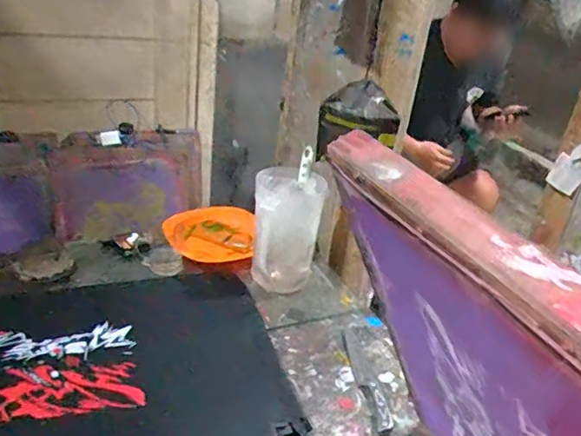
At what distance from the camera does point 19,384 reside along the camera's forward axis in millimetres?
727

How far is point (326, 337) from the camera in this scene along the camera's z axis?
0.966 meters

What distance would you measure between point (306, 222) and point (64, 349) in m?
0.477

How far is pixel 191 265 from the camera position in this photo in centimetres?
111.4

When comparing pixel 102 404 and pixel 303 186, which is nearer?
pixel 102 404

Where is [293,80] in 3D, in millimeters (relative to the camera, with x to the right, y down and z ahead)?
(7, -353, 1354)

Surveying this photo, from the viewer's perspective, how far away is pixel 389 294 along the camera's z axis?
65.8 cm

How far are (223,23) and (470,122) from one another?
3.817 ft

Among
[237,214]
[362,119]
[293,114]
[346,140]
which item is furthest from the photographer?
[293,114]

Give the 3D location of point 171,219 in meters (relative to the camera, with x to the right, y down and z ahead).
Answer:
(-0.279, 0.003, 1.239)

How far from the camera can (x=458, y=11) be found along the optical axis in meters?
2.175

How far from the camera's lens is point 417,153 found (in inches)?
69.05

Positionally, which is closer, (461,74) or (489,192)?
(489,192)

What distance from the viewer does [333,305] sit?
1.050m

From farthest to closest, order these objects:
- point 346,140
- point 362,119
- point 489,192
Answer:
1. point 489,192
2. point 362,119
3. point 346,140

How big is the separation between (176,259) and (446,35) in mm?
1614

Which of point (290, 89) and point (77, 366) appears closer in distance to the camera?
point (77, 366)

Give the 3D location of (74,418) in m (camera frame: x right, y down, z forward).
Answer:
(-0.298, 0.276, 0.727)

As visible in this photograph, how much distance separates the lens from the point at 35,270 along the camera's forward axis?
1.040m

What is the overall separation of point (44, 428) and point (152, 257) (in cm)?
44.0

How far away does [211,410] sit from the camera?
2.494 ft

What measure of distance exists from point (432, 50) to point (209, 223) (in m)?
1.350

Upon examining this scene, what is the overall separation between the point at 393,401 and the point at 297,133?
2.793 feet
